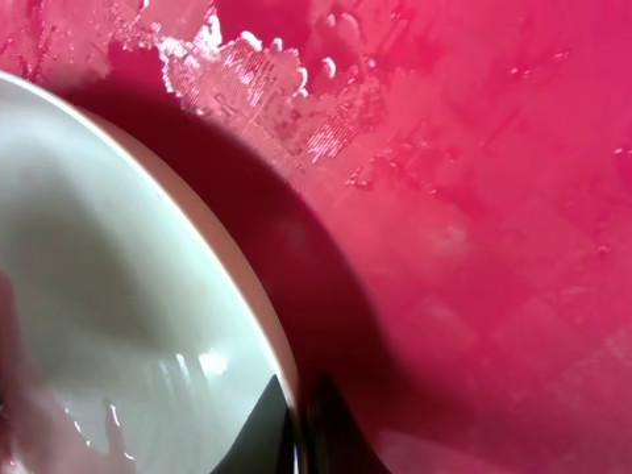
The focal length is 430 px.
Operator: I'm checking: the spot at (69, 57) further than 0.068 m from the camera? Reply YES or NO.
Robot: YES
Operator: Give me the depth of the spot at (240, 224).
Robot: 0.096 m
Operator: From the camera, how far is the spot at (390, 406)?
Robot: 0.092 m
Operator: How far is the spot at (348, 281) from me, looking through this camera?
Robot: 0.089 m
Operator: Estimate the true distance between the spot at (69, 57) and the spot at (42, 339).
Robot: 0.090 m
Operator: What depth does the camera see the spot at (257, 215) at?
Robot: 0.093 m
Operator: Find out if the spot at (227, 213) is farther than 0.2 m from the camera
Reply YES or NO.
Robot: NO
Operator: Tell me how far into the scene the spot at (42, 339) sits, measured from the camera.
Robot: 0.137 m
